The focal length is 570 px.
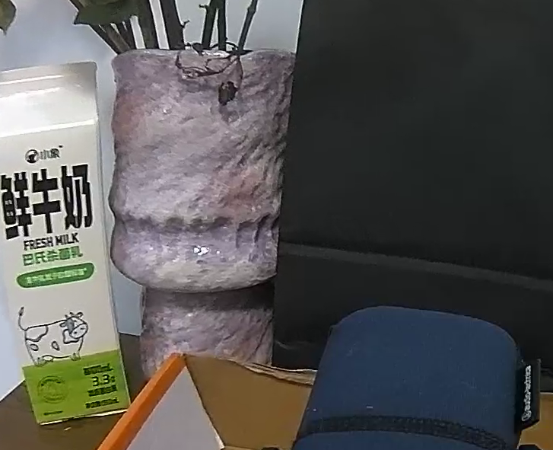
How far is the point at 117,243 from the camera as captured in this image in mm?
362

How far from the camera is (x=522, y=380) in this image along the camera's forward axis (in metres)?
0.16

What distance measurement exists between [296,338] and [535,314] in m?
0.15

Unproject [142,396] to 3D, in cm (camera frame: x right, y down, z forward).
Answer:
(-7.0, 8.3, 27.2)

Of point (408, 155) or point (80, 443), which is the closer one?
point (408, 155)

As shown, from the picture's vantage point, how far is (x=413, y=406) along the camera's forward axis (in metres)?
0.14

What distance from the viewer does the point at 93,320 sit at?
0.36 m

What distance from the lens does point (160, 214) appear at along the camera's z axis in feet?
1.10

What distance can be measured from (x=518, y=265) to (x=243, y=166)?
169 mm

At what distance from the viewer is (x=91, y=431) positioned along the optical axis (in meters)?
0.36

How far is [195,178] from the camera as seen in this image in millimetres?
330

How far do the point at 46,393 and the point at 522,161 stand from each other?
0.33m

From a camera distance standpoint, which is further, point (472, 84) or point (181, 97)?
point (181, 97)

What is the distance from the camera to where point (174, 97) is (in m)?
0.32

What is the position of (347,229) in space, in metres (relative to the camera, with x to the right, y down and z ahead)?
(0.041, 0.003, 0.326)

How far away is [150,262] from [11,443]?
161 millimetres

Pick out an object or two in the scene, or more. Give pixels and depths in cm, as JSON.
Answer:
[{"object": "milk carton", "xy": [50, 244], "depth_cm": 33.5}, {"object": "dark blue fabric pouch", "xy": [415, 419], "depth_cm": 13.4}, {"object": "open cardboard box", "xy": [153, 419], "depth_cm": 27.2}, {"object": "black paper bag", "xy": [510, 153], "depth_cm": 28.7}]
